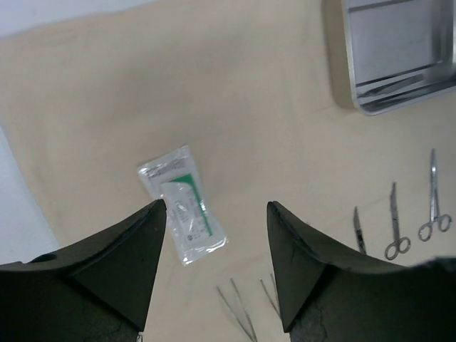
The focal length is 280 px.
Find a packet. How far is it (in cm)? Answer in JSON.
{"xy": [184, 204], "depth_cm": 32.1}
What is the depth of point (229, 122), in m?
0.319
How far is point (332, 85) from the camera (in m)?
0.351
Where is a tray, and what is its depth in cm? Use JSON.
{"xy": [350, 70], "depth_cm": 31.6}
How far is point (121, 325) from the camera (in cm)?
8.9
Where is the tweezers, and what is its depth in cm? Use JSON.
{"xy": [246, 308], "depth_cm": 38.0}
